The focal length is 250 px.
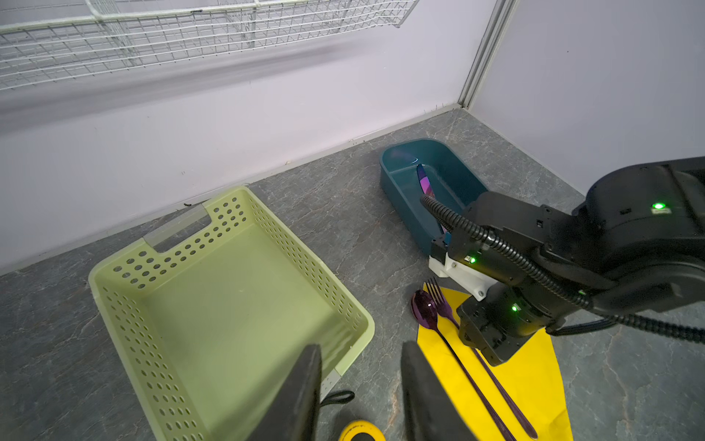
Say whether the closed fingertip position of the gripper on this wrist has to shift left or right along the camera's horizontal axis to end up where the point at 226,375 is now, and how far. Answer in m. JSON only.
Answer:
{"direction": "left", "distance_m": 0.167}

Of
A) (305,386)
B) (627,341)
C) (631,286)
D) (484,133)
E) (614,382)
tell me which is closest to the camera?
(305,386)

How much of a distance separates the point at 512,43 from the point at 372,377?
31.38 inches

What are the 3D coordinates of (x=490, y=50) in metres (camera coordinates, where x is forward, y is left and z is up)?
(0.682, -0.367, 0.431)

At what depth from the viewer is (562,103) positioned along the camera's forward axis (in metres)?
0.594

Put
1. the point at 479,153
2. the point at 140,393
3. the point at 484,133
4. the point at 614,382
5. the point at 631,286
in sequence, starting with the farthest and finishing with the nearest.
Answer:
the point at 484,133 > the point at 479,153 > the point at 614,382 > the point at 140,393 > the point at 631,286

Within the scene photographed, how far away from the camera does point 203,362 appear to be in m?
0.323

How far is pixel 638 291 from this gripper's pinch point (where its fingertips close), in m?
0.187

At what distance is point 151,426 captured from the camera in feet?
0.733

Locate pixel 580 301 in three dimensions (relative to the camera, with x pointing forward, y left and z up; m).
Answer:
(0.190, -0.172, -0.060)

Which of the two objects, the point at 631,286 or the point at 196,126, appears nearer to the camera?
the point at 631,286

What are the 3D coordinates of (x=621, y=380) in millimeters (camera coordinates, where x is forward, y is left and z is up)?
(351, -377, -218)

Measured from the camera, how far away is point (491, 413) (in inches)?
12.41

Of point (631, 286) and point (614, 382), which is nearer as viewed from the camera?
point (631, 286)

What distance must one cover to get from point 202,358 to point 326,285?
0.184m

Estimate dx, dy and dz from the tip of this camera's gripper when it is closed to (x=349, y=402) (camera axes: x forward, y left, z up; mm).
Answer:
(216, 9, -166)

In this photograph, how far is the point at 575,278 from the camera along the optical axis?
182 mm

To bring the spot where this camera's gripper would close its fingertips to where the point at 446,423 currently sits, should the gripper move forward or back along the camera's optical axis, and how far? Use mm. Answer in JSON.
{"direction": "back", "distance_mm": 34}

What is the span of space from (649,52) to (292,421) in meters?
0.766

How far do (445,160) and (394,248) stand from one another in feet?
0.731

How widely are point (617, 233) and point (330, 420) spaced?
1.083ft

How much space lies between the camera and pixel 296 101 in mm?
495

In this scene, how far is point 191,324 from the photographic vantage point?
0.347 meters

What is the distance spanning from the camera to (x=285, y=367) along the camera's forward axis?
326 mm

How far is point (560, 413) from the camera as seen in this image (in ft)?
1.051

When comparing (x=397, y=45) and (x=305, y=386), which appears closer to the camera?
(x=305, y=386)

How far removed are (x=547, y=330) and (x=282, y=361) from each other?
31.2cm
